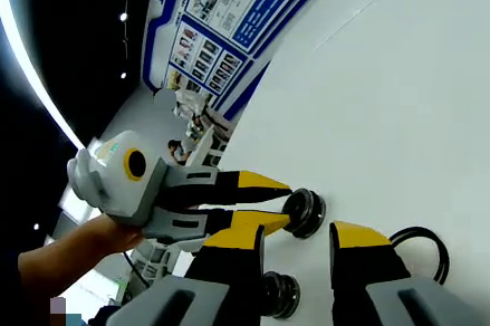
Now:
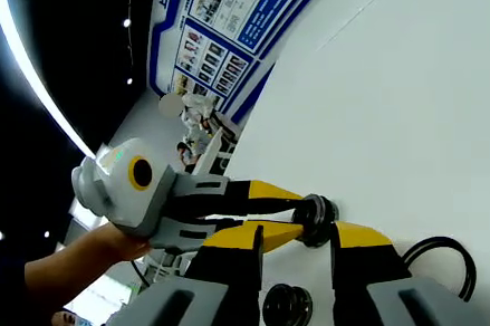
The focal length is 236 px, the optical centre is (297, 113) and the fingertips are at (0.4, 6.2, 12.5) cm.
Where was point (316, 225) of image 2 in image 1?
[305, 217]
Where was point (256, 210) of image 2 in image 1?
[245, 199]
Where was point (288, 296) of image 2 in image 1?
[277, 284]
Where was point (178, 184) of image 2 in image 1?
[169, 175]
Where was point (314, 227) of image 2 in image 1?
[302, 218]
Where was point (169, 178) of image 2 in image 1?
[161, 169]
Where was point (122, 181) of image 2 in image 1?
[117, 172]
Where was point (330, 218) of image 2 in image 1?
[318, 211]
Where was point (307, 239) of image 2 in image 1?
[295, 230]
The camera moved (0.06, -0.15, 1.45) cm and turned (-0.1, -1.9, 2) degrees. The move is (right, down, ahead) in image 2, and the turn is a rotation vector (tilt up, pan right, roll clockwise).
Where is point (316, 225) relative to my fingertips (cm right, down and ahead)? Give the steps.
Match in image 1: (305, 217)
Lens distortion: too large to triangulate
Depth: about 16.2 cm
Right of the camera: about 1.5 cm
Down from the camera: about 8.4 cm
Offset = (right, down, depth) - fingertips = (1.5, 8.4, 16.2) - (0.4, 6.2, 12.5) = (1.1, 2.2, 3.7) cm
Between the fingers? no
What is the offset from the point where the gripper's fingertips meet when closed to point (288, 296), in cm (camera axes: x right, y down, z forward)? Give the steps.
Match in image 1: (277, 284)
Lens distortion: too large to triangulate
Depth: about 13.1 cm
Right of the camera: about -0.6 cm
Down from the camera: about 13.0 cm
Offset = (right, down, depth) - fingertips = (-0.6, 13.0, 13.1) - (0.4, 6.2, 12.5) = (-1.0, 6.8, 0.6) cm
Between the fingers? no
